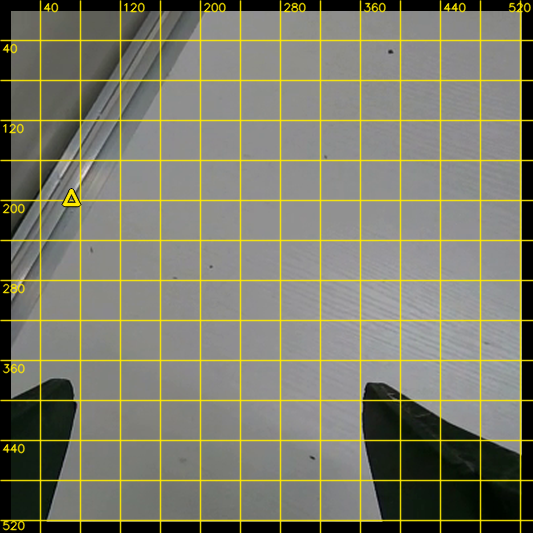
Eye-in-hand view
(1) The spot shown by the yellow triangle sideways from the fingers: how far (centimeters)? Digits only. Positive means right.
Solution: -13
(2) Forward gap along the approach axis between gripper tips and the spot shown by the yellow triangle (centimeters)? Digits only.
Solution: 28
